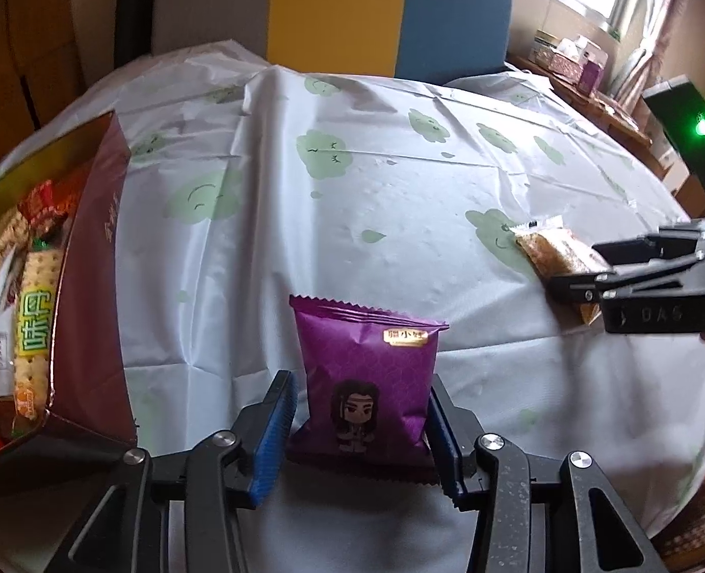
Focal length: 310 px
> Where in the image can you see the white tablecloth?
(359, 196)
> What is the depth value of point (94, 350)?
Roughly 3.6 in
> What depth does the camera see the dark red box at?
Roughly 3.9 in
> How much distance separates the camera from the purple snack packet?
Roughly 3.6 in
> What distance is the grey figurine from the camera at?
This photo doesn't show any grey figurine.
